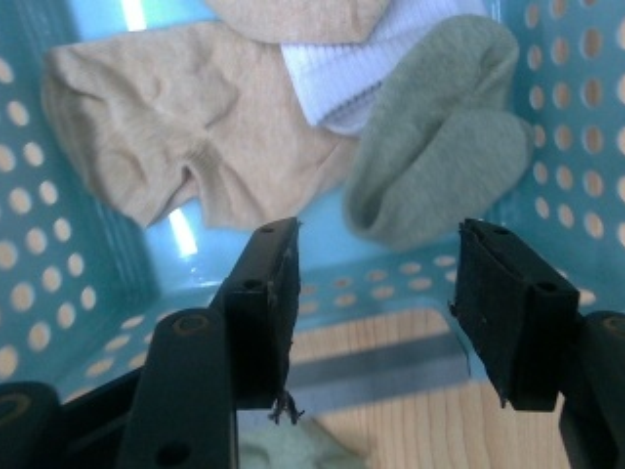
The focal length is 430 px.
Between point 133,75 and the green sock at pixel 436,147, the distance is 121 mm.
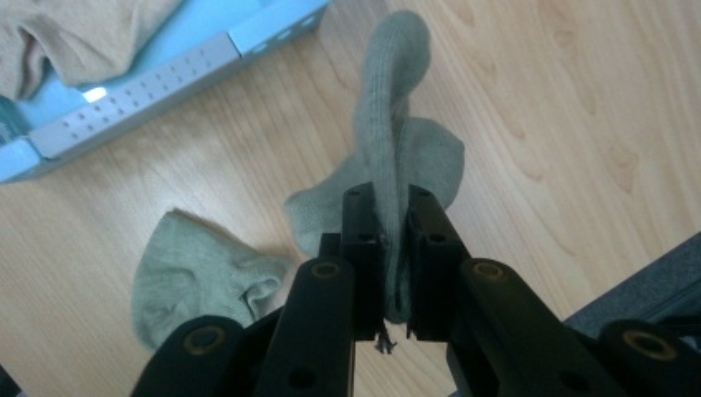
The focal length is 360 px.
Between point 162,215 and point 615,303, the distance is 1248 mm.
